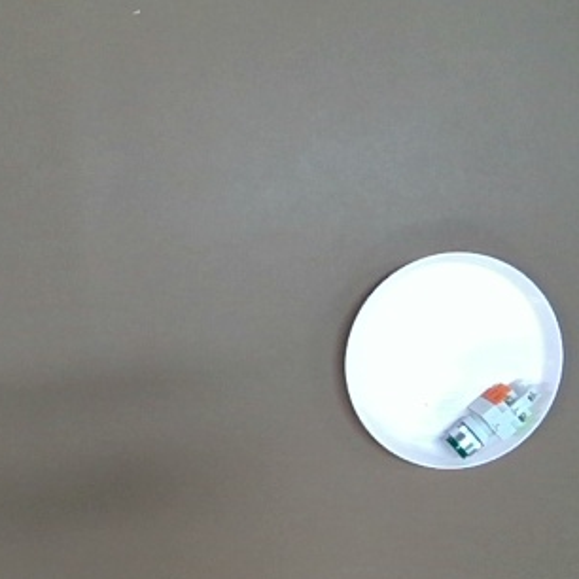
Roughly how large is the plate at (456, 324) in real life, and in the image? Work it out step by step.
Actual size ~ 18.6 cm
Edges: (345, 360), (562, 360)
Apparent size = 562 - 345 = 217 px
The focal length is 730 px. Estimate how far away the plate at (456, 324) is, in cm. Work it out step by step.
Depth = focal length * actual size / apparent size = 730 * 18.6 / 217 = 62.6 cm
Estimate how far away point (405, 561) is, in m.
0.660
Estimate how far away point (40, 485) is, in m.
0.647
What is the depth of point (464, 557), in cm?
66.0
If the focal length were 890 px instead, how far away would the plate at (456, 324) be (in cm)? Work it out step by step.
Depth = focal length * actual size / apparent size = 890 * 18.6 / 217 = 76.3 cm
